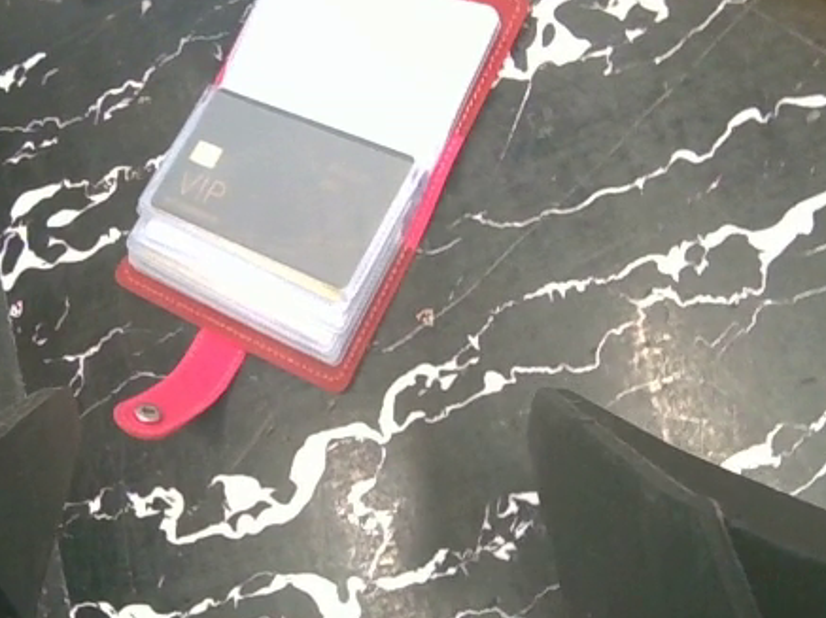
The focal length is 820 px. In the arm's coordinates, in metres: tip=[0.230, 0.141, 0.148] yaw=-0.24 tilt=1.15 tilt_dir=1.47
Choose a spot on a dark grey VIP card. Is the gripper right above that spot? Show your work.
Dark grey VIP card: at (273, 180)
Going straight down, the gripper lands at: (423, 456)
Offset right in the picture ≈ -0.047 m
Offset up in the picture ≈ 0.098 m
Picture right, in the arm's axes = (cos(yaw), sin(yaw)) = (cos(-0.24), sin(-0.24)) = (0.971, -0.238)
Picture up, in the arm's axes = (-sin(yaw), cos(yaw)) = (0.238, 0.971)
Move = offset right × picture right + offset up × picture up = -0.047 × (0.971, -0.238) + 0.098 × (0.238, 0.971) = (-0.022, 0.106) m
Goal = tip + move = (0.230, 0.141) + (-0.022, 0.106) = (0.208, 0.247) m
Distance to move = √((-0.022)² + 0.106²) = 0.108 m
Lined up (within 0.02 m)? 0.108 ≥ 0.02, so no
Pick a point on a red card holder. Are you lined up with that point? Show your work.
Red card holder: at (178, 397)
Going straight down, the gripper lands at: (423, 456)
Offset right in the picture ≈ -0.085 m
Offset up in the picture ≈ 0.022 m
Picture right, in the arm's axes = (cos(yaw), sin(yaw)) = (cos(-0.24), sin(-0.24)) = (0.971, -0.238)
Picture up, in the arm's axes = (-sin(yaw), cos(yaw)) = (0.238, 0.971)
Move = offset right × picture right + offset up × picture up = -0.085 × (0.971, -0.238) + 0.022 × (0.238, 0.971) = (-0.077, 0.042) m
Goal = tip + move = (0.230, 0.141) + (-0.077, 0.042) = (0.153, 0.183) m
Distance to move = √((-0.077)² + 0.042²) = 0.088 m
Lined up (within 0.02 m)? 0.088 ≥ 0.02, so no
